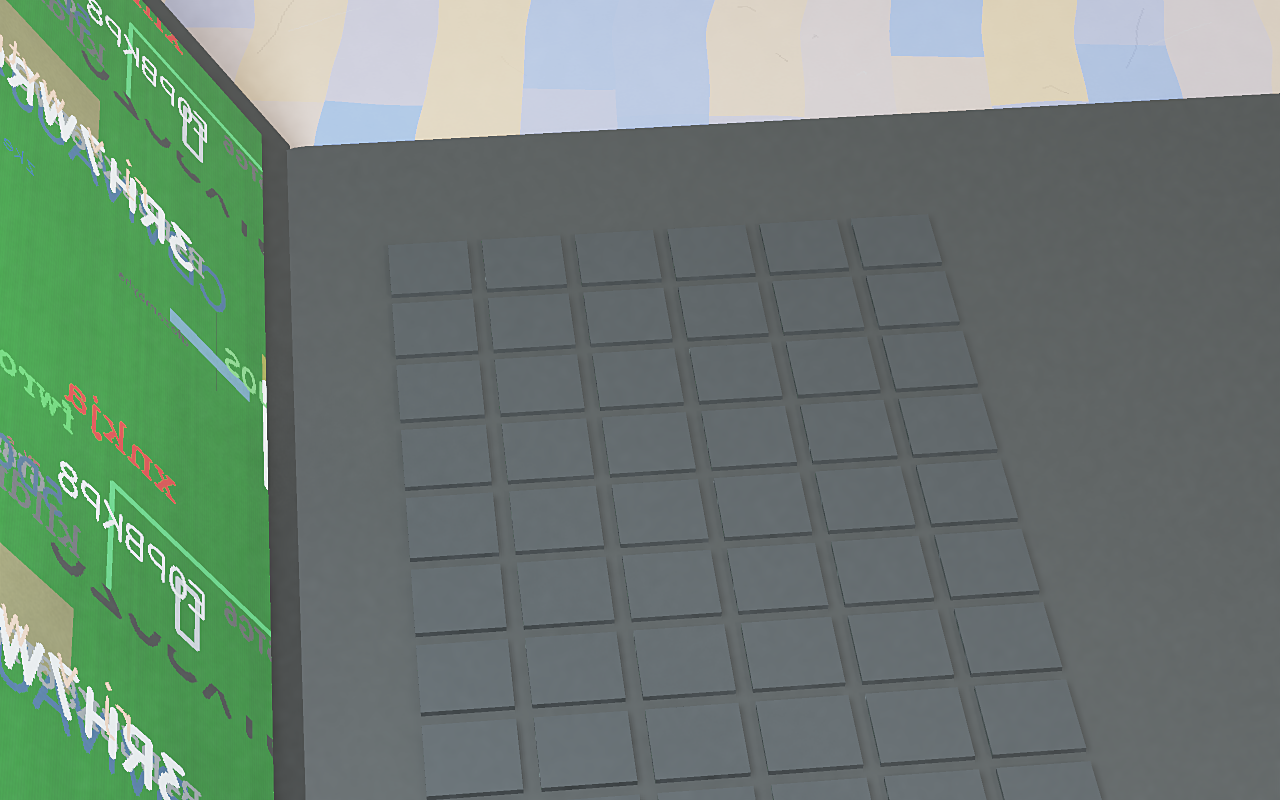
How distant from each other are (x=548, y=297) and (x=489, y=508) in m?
0.062

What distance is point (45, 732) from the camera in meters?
0.427

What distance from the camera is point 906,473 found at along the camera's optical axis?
554mm

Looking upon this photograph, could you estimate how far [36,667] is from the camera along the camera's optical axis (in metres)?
0.433

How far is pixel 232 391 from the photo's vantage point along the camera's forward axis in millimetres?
543

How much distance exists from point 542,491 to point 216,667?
0.281 ft

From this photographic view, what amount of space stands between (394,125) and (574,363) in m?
0.106

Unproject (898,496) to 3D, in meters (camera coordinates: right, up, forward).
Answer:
(0.048, -0.018, 0.548)

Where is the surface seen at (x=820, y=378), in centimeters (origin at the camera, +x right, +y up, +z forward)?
(3.5, 0.4, 57.3)

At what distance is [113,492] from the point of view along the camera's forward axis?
0.482 m

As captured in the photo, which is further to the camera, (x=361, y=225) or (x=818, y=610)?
(x=361, y=225)

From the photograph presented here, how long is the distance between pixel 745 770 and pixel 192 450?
111mm

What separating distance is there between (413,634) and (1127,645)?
125mm

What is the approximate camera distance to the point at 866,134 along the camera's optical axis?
2.087 ft

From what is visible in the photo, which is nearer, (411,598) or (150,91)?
(411,598)

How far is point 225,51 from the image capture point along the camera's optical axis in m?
0.679

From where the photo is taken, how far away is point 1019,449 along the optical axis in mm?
560

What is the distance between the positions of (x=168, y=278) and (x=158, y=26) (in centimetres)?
7.7

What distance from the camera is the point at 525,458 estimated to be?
1.821ft

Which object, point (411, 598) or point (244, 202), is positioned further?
point (244, 202)

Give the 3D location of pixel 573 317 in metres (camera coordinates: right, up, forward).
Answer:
(-0.013, 0.016, 0.588)
